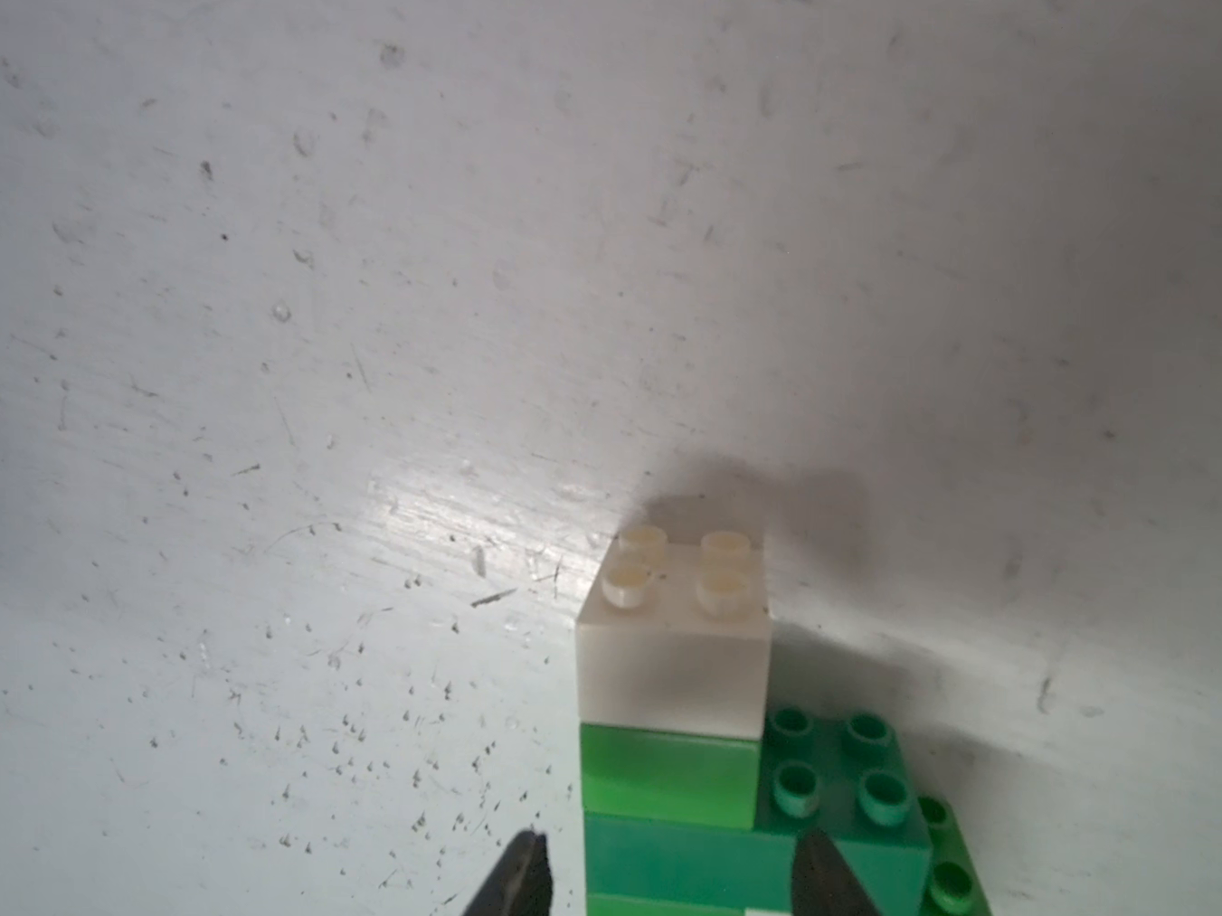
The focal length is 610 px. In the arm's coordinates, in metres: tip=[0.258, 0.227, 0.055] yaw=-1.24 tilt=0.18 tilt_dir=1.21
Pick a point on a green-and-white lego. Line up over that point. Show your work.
Green-and-white lego: at (667, 778)
Going straight down, the gripper lands at: (685, 792)
Gap right in the picture ~ -0.003 m
Gap up in the picture ~ 0.002 m
Picture right, in the arm's axes = (cos(yaw), sin(yaw)) = (cos(-1.24), sin(-1.24)) = (0.325, -0.946)
Picture up, in the arm's axes = (-sin(yaw), cos(yaw)) = (0.946, 0.325)
Move = gap right * picture right + gap up * picture up = -0.003 * (0.325, -0.946) + 0.002 * (0.946, 0.325) = (0.001, 0.003) m
New position = tip + move = (0.258, 0.227) + (0.001, 0.003) = (0.259, 0.230) m
Distance to move = sqrt(0.001**2 + 0.003**2) = 0.003 m
Lined up already (within 0.02 m)? 0.003 < 0.02, so yes
